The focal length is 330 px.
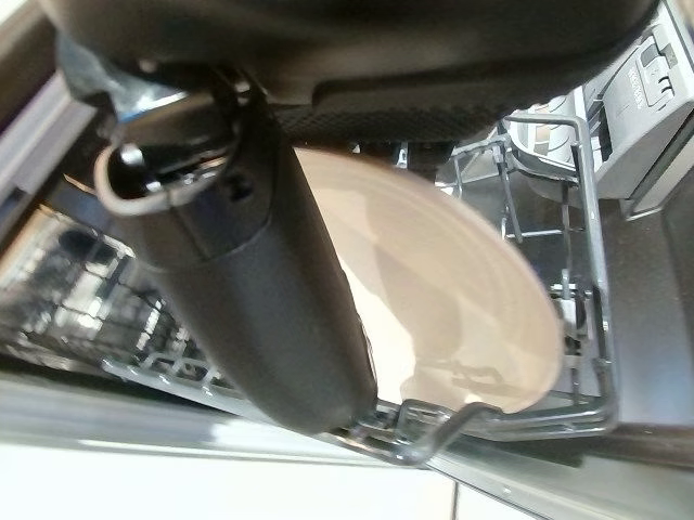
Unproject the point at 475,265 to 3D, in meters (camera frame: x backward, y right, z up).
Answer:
(-0.127, 0.050, 0.002)

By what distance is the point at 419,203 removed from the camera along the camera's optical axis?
10.6 cm

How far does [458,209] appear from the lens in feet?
0.345

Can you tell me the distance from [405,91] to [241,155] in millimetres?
27

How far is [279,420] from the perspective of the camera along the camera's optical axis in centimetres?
8.4

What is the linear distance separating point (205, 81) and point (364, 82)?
2.3cm

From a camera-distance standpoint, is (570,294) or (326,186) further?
(570,294)

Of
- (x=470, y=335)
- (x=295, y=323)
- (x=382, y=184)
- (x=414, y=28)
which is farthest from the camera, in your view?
(x=470, y=335)

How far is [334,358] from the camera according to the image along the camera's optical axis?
75 millimetres

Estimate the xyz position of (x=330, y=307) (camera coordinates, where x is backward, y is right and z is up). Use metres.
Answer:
(-0.069, -0.003, -0.008)

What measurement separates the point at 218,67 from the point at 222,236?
0.077ft

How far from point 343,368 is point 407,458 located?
0.208ft

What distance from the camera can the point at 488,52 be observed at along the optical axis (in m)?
0.044

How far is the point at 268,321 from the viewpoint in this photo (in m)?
0.062

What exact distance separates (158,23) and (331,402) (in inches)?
3.10

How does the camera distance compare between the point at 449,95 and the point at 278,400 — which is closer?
the point at 449,95

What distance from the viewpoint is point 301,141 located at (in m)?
0.073

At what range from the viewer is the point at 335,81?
0.161 ft

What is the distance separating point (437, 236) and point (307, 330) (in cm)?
6.9

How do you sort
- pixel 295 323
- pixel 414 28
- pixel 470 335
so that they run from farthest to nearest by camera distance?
1. pixel 470 335
2. pixel 295 323
3. pixel 414 28

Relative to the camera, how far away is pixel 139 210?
47 mm

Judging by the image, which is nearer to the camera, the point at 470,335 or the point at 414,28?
the point at 414,28

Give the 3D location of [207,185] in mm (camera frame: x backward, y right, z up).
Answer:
(-47, -20, 12)
